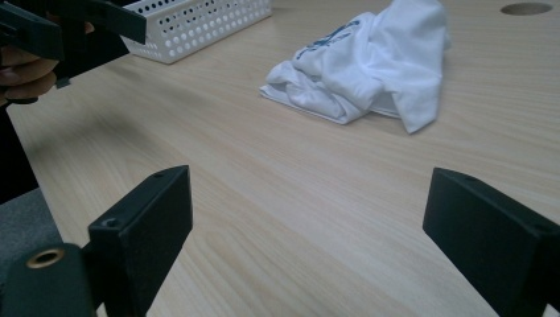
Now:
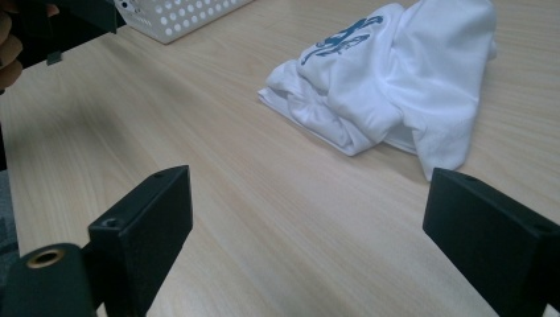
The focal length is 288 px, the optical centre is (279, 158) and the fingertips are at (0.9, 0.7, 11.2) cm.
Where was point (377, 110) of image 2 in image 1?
[362, 83]
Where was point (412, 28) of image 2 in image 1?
[383, 25]
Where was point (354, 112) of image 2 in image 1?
[345, 86]
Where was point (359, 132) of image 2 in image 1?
[350, 104]
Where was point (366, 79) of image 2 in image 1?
[351, 65]
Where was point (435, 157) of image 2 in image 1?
[412, 113]
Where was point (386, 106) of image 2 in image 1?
[369, 80]
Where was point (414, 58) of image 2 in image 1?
[387, 47]
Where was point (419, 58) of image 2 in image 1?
[391, 47]
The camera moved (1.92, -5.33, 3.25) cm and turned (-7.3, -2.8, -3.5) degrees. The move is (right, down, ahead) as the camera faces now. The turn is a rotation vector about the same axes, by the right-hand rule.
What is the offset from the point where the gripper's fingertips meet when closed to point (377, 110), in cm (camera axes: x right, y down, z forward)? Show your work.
Match in image 1: (362, 83)
Lens distortion: small
With the camera's turn undone = (362, 83) rotated by (7.3, 2.8, 3.5) degrees = (387, 47)
Disparity in y = 47 − 110 = -63 px
Pixels from centre = 47 − 158 = -111 px
Depth = (focal length × move down − pixels from centre × move ahead) ÷ disparity = (288 × (-5.33) − (-111) × 3.25) ÷ (-63) = (-1535.04 − (-360.75)) ÷ (-63) = -1174.29 ÷ (-63) = 18.6 cm
Right of the camera = (x − centre x) × depth ÷ focal length = (377 − 279) × 18.6 ÷ 288 = 6.3 cm
Down from the camera = (y − centre y) × depth ÷ focal length = (110 − 158) × 18.6 ÷ 288 = -3.1 cm
Offset = (right, down, depth) − fingertips = (6.3, -3.1, 18.6) − (0.9, 0.7, 11.2) = (5.4, -3.8, 7.4) cm
Between the fingers? no
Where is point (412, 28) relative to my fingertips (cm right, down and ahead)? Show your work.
Match in image 1: (383, 25)
Lens distortion: small
With the camera's turn undone = (383, 25) rotated by (7.3, 2.8, 3.5) degrees = (417, -18)
Disparity in y = -18 − 28 = -46 px
Pixels from centre = -18 − 158 = -176 px
Depth = (focal length × move down − pixels from centre × move ahead) ÷ disparity = (288 × (-5.33) − (-176) × 3.25) ÷ (-46) = (-1535.04 − (-572)) ÷ (-46) = -963.04 ÷ (-46) = 20.9 cm
Right of the camera ≈ 9.8 cm
Down from the camera ≈ -9.6 cm
Offset = (right, down, depth) − fingertips = (9.8, -9.6, 20.9) − (0.9, 0.7, 11.2) = (8.9, -10.3, 9.7) cm
Between the fingers? no
